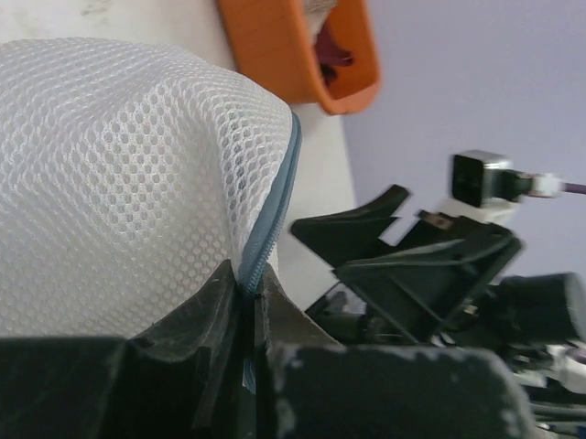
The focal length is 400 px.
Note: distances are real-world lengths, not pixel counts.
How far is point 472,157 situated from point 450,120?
43.4 cm

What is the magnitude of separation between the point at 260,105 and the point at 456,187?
25.4 centimetres

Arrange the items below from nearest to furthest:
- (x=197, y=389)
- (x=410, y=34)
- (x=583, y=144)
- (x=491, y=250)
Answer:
(x=197, y=389), (x=491, y=250), (x=583, y=144), (x=410, y=34)

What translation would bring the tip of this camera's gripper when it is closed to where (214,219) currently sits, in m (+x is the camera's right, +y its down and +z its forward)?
(-0.014, -0.019, 0.003)

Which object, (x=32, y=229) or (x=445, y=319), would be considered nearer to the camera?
(x=32, y=229)

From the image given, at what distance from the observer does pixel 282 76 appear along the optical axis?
1.402 ft

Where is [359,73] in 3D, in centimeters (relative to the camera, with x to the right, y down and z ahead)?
(10.1, -22.6, 62.3)

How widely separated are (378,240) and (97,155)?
27.7 centimetres

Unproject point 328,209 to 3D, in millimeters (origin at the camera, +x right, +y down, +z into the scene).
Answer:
(57, -16, 661)

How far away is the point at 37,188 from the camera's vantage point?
0.451 ft

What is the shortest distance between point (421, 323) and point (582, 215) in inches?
21.63

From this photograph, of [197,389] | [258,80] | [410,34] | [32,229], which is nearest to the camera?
[197,389]

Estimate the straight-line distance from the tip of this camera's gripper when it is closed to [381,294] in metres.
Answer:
0.15

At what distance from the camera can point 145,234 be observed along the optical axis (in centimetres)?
14.7

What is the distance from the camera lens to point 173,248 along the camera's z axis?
0.491 feet

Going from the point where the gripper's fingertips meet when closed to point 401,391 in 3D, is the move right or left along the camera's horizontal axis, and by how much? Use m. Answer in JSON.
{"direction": "right", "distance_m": 0.025}

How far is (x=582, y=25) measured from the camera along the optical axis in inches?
24.56

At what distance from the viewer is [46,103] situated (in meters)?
0.14

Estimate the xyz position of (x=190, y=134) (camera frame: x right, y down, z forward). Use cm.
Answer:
(-3.8, -3.1, 14.5)

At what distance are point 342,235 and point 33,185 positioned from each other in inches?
10.09

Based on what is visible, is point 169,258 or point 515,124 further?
point 515,124

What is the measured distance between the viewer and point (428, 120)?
74.1 centimetres

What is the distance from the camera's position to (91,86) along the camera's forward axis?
0.15 meters

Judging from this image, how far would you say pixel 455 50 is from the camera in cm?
70.1

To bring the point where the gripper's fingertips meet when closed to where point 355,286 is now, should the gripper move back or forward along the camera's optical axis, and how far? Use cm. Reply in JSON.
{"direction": "forward", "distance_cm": 11.4}

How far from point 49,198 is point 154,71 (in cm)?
6.3
